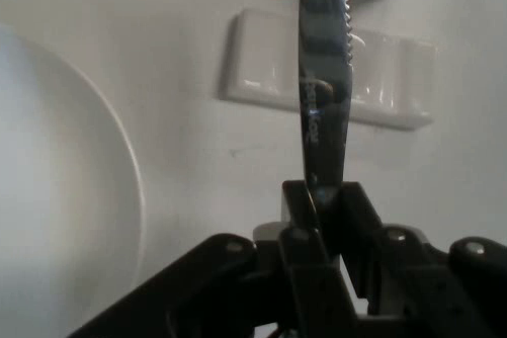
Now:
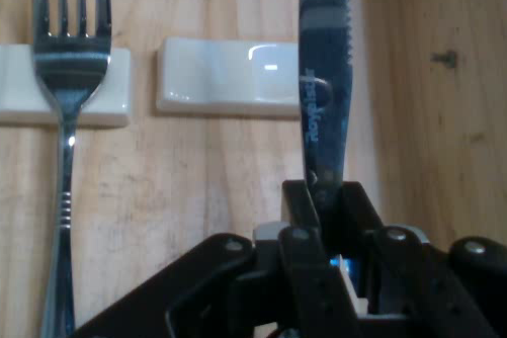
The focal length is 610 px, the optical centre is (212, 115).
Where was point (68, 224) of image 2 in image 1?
out of view
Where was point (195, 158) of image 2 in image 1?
out of view
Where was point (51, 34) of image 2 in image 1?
out of view
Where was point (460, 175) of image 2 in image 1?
out of view
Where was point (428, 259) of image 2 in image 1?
on the gripper
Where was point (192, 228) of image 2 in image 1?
out of view
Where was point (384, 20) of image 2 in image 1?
out of view
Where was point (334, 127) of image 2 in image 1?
moved
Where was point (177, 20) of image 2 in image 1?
out of view
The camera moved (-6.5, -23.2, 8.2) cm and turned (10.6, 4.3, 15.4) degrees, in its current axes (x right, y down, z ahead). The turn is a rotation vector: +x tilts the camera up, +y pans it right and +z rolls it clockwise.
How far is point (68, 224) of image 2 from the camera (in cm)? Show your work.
Match in image 1: out of view, so can't triangulate
Estimated depth: about 24.1 cm
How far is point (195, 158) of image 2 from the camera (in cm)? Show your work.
Match in image 1: out of view, so can't triangulate
Estimated depth: about 27.3 cm
